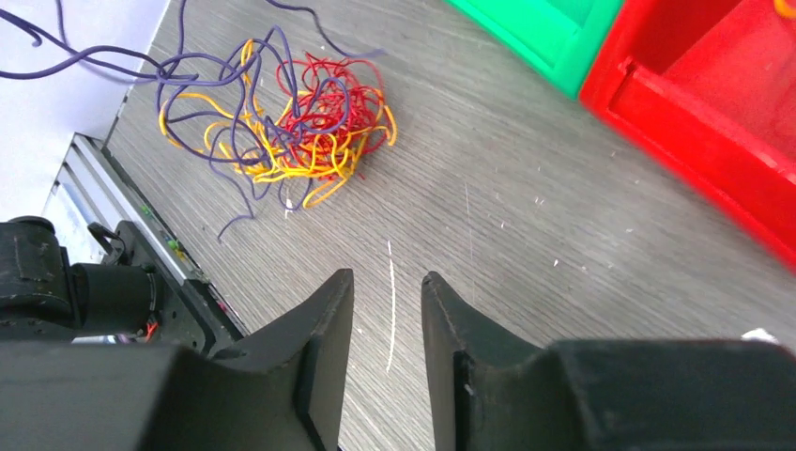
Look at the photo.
Prompt: In the picture, is moving to the green bin seen at (554, 30) from the centre a move towards or away from the right edge?
Response: Towards

Prompt: If someone accidentally deleted half the image and the part of the green bin seen at (554, 30) survived, which half went, right or left?
Response: Left

